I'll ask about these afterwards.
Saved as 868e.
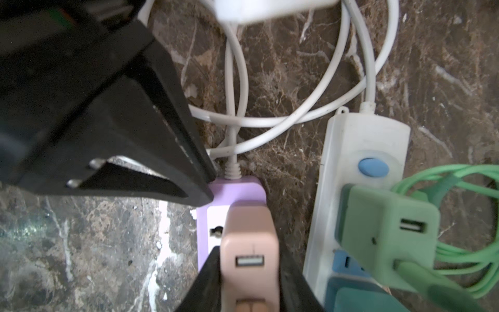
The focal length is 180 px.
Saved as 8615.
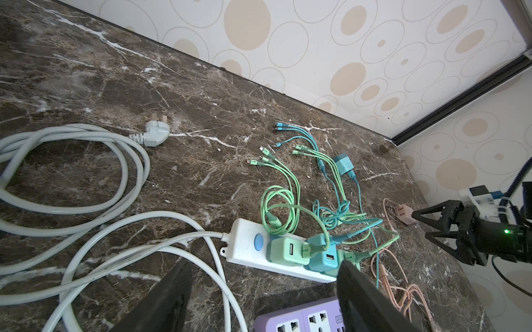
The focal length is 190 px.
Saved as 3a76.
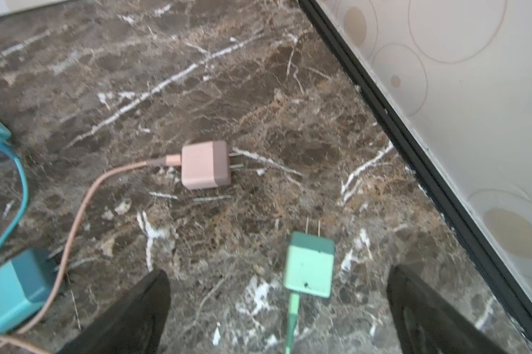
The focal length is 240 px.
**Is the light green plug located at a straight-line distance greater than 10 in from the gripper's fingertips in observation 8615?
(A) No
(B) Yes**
(A)

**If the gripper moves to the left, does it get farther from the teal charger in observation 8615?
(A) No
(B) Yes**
(B)

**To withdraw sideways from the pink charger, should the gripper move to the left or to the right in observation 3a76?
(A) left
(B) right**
(B)

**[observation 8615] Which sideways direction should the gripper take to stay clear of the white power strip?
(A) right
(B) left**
(A)

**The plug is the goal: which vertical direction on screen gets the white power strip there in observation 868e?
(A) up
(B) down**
(B)

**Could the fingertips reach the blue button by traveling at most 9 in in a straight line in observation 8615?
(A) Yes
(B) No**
(A)

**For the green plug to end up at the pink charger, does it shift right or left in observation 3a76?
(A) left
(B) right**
(A)

